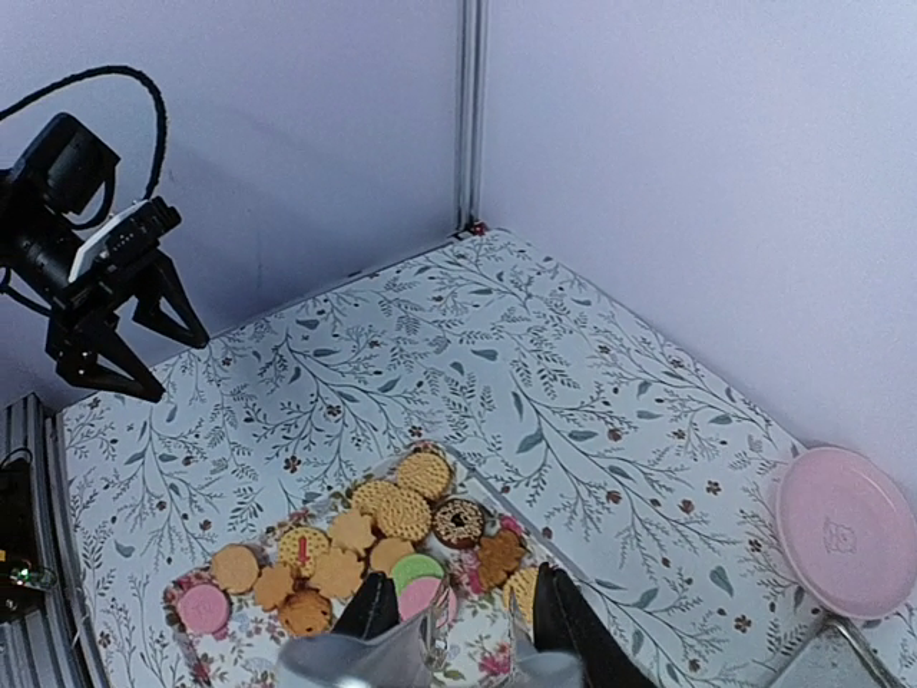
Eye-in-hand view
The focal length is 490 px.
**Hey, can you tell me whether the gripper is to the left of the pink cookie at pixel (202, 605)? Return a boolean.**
false

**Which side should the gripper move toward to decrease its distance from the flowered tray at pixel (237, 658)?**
left

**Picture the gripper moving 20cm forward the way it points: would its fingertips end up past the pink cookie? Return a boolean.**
true

